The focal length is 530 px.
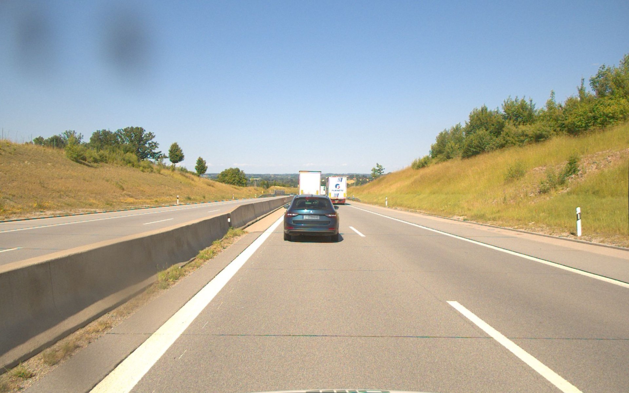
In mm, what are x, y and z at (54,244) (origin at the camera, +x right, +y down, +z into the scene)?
(-8404, 1552, 16794)

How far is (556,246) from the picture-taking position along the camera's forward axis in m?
16.8

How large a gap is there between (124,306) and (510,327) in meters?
4.88

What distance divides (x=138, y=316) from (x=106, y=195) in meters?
51.6

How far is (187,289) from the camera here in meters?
8.30

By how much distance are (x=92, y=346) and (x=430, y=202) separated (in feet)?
154

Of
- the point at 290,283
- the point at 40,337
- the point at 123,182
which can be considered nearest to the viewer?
the point at 40,337

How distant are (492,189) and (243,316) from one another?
37336 millimetres

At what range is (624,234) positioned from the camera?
18.8 m

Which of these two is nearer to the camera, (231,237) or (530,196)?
(231,237)

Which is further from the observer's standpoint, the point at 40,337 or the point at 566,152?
the point at 566,152

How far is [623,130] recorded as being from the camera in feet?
113

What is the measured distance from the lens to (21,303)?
16.4 ft

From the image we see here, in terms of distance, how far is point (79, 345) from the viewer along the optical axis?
514 centimetres

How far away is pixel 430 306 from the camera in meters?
7.25

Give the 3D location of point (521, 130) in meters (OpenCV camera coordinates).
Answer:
(20.28, -6.01, 53.06)

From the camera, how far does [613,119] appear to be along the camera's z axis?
37.8m

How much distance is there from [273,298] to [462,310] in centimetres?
264

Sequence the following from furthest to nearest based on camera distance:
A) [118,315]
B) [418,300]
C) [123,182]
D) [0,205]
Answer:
[123,182] → [0,205] → [418,300] → [118,315]

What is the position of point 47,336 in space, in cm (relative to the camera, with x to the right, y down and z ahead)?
(-266, 134, 519)

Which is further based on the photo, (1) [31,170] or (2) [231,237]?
(1) [31,170]

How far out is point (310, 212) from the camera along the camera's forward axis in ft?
49.7

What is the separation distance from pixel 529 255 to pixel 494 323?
832cm
